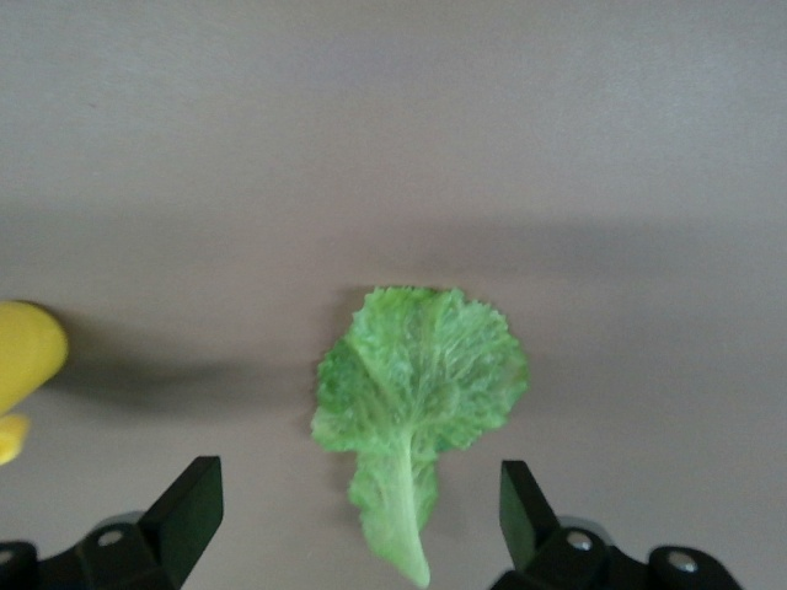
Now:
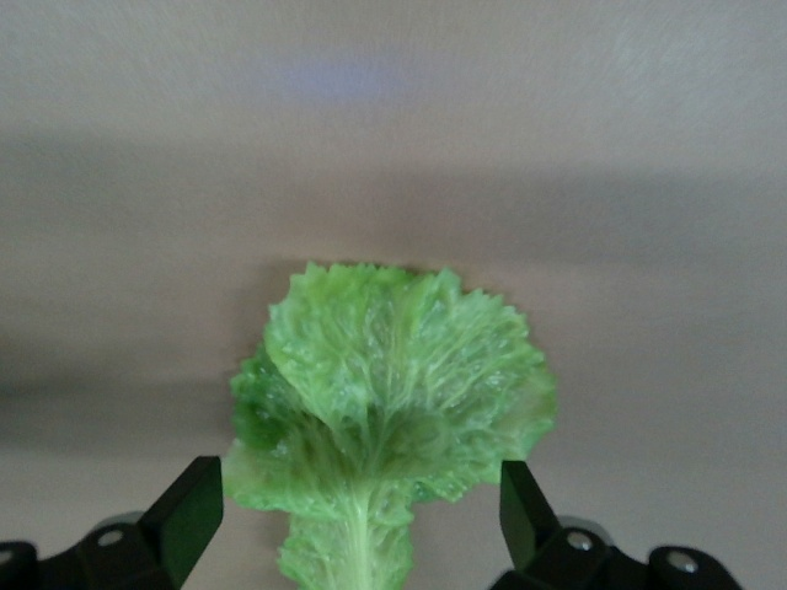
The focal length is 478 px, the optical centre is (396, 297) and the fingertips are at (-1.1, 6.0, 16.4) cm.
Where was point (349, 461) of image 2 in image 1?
[398, 414]
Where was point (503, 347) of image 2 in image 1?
[492, 337]
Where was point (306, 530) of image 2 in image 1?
[369, 465]
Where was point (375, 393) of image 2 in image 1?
[413, 369]
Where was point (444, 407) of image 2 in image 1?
[456, 377]
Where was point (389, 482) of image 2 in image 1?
[423, 430]
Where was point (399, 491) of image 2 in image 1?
[428, 439]
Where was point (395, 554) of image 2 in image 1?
[426, 486]
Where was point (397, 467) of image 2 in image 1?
[429, 417]
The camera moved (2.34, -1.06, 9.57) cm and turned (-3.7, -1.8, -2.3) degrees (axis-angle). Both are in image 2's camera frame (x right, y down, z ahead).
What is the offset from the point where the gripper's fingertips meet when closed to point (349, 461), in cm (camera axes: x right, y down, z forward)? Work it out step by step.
Match in image 1: (398, 414)
Lens distortion: small
With the camera's turn undone = (398, 414) rotated by (3.7, 1.8, 2.3) degrees = (409, 382)
Shift in y = 382 - 461 = -79 px
Pixels from centre = 382 - 297 = 85 px
Depth = (focal length × move down - pixels from centre × move ahead) / shift = (478 × (-1.06) - 85 × 9.57) / (-79) = (-506.68 - 813.45) / (-79) = -1320.13 / (-79) = 16.7 cm
Right of the camera = (x - centre x) × depth / focal length = (349 - 396) × 16.7 / 478 = -1.6 cm
Down from the camera = (y - centre y) × depth / focal length = (461 - 297) × 16.7 / 478 = 5.7 cm
From the fingertips = (right, down, depth) - fingertips = (-1.6, 5.7, 16.7) - (-1.1, 6.0, 16.4) = (-0.5, -0.3, 0.3) cm
Between the fingers? yes
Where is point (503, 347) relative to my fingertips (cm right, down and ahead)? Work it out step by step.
Match in image 1: (492, 337)
Lens distortion: small
With the camera's turn undone = (492, 337) rotated by (3.7, 1.8, 2.3) degrees = (506, 310)
Shift in y = 310 - 347 = -37 px
Pixels from centre = 310 - 297 = 13 px
Depth = (focal length × move down - pixels from centre × move ahead) / shift = (478 × (-1.06) - 13 × 9.57) / (-37) = (-506.68 - 124.41) / (-37) = -631.09 / (-37) = 17.1 cm
Right of the camera = (x - centre x) × depth / focal length = (503 - 396) × 17.1 / 478 = 3.8 cm
Down from the camera = (y - centre y) × depth / focal length = (347 - 297) × 17.1 / 478 = 1.8 cm
From the fingertips = (right, down, depth) - fingertips = (3.8, 1.8, 17.1) - (-1.1, 6.0, 16.4) = (4.9, -4.2, 0.7) cm
Between the fingers? no
